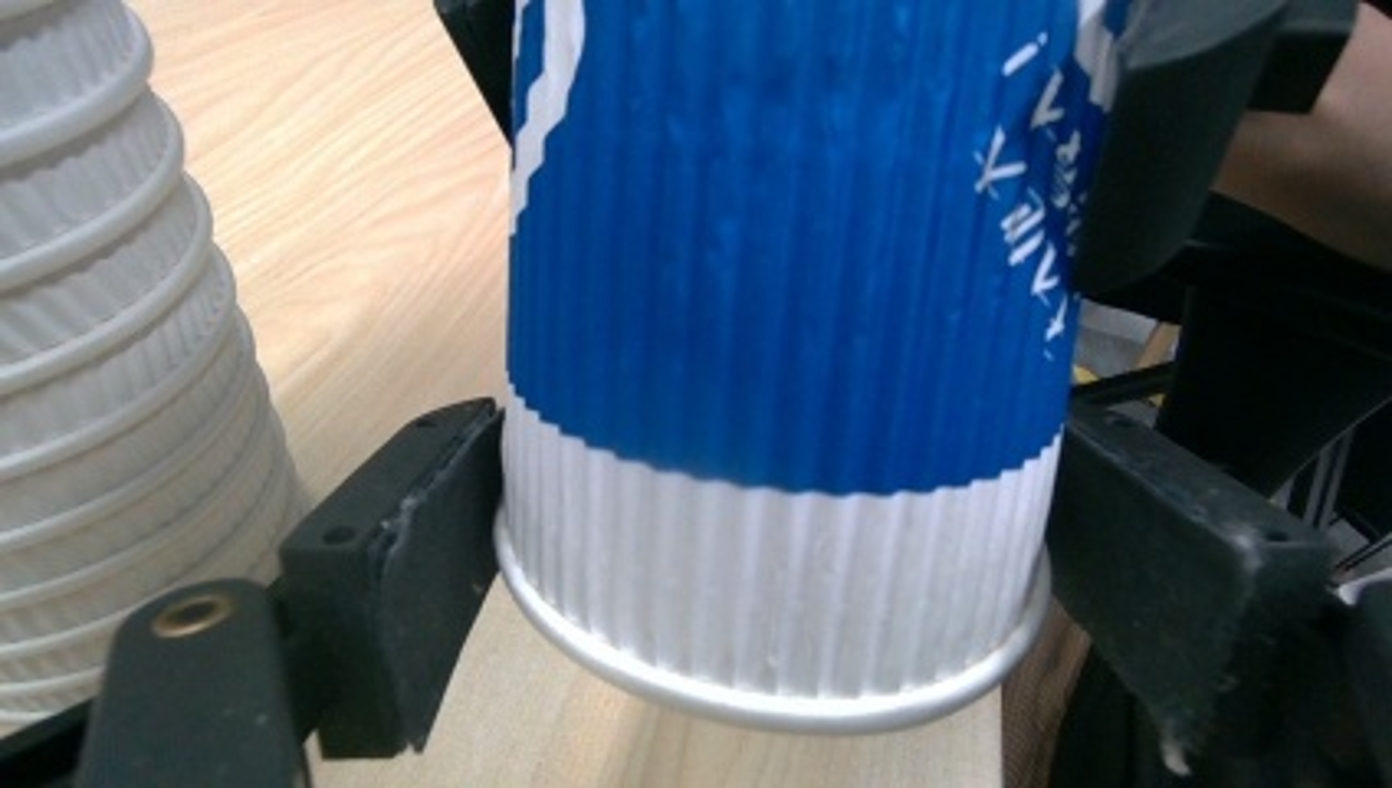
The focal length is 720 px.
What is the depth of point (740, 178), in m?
0.051
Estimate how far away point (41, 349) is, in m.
0.098
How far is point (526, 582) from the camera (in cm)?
7.4
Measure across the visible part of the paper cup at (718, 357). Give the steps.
True size ≈ 4.9 cm
Edges: (509, 350), (1067, 369)
Size in pixels = √((1067 − 509)² + (369 − 350)²) = 558 px
